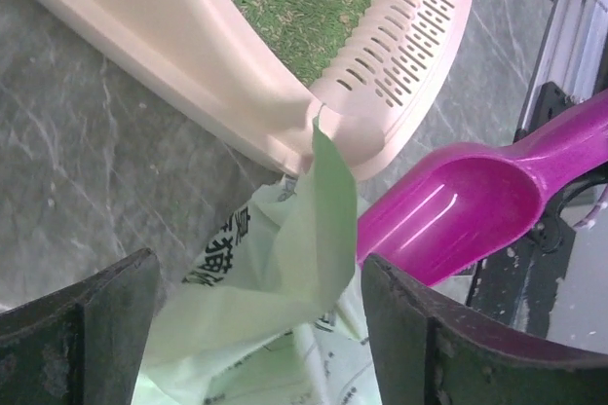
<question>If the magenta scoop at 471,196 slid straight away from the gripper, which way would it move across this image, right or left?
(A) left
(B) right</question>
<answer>B</answer>
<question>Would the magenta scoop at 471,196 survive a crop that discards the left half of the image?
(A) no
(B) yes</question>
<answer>B</answer>
